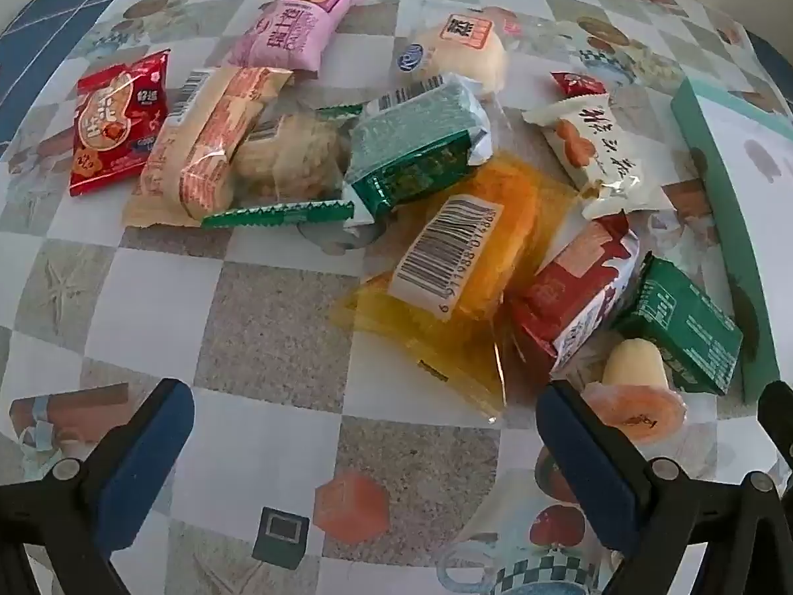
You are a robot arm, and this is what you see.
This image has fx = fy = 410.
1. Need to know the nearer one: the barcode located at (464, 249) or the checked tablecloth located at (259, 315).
The barcode
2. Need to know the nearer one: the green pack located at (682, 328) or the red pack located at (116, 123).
The green pack
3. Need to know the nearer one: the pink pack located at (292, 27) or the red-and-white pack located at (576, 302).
The red-and-white pack
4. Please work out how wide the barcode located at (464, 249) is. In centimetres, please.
About 2.4cm
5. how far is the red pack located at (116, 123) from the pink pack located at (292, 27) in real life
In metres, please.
About 0.118m
